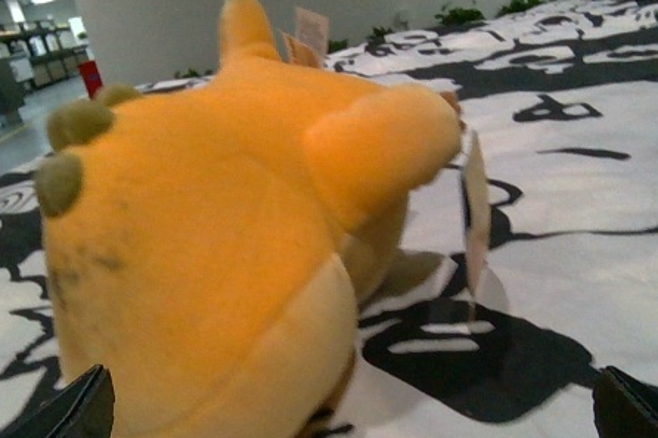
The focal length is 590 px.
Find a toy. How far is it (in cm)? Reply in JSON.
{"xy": [227, 235], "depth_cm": 17.2}
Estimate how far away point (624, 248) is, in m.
0.274
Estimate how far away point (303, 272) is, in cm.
17.9
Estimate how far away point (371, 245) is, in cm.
24.3
